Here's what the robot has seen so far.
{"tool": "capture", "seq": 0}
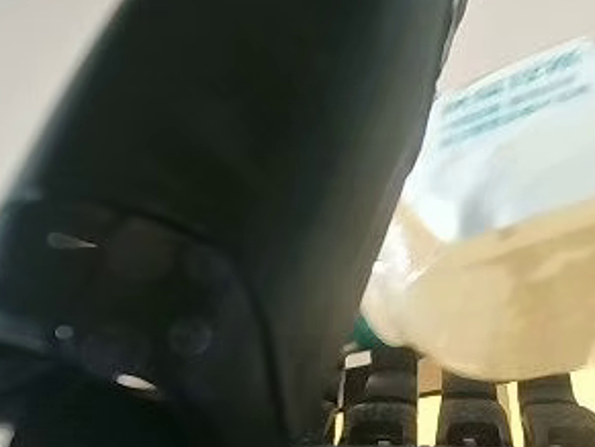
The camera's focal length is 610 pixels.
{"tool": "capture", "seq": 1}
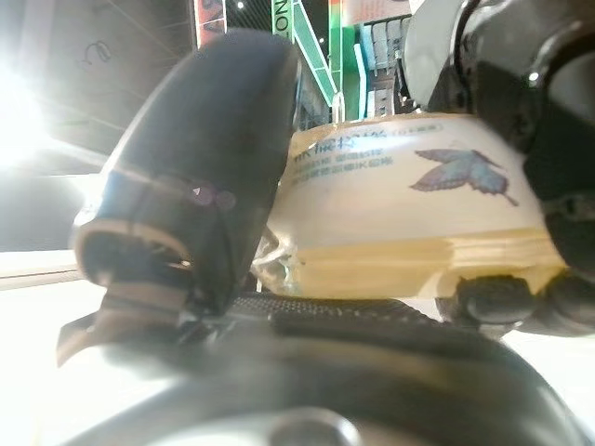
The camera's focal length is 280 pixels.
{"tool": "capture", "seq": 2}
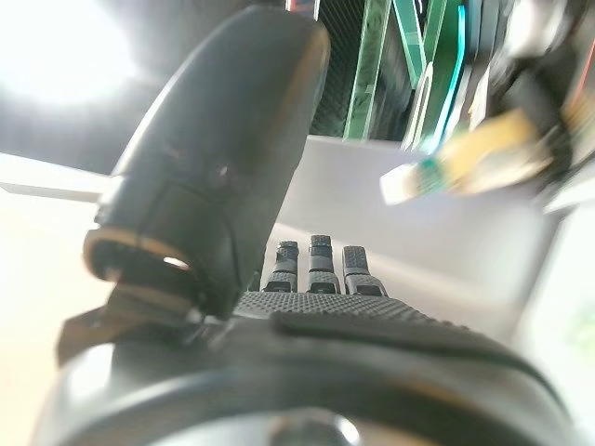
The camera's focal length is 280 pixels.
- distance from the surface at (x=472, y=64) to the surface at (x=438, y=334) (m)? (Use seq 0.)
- Roughly 0.232 metres in a straight line.
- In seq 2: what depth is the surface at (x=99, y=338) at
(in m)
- Roughly 0.047 metres from the viewpoint.
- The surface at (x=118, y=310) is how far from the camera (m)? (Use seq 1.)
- 0.057 metres from the camera.
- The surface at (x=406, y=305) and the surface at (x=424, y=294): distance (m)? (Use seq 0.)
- 0.004 metres or so.
